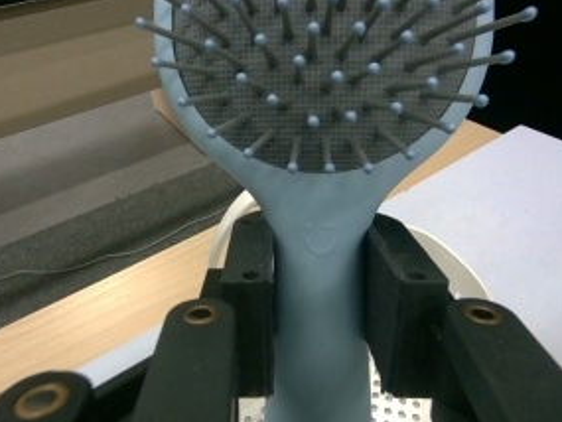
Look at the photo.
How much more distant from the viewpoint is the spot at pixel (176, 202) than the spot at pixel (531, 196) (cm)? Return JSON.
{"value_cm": 114.1}
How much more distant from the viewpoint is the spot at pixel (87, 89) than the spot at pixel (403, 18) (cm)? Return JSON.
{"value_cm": 131.5}
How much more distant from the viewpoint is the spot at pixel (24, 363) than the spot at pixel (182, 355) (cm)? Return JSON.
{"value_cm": 27.8}
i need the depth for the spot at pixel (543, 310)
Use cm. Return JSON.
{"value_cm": 32.4}
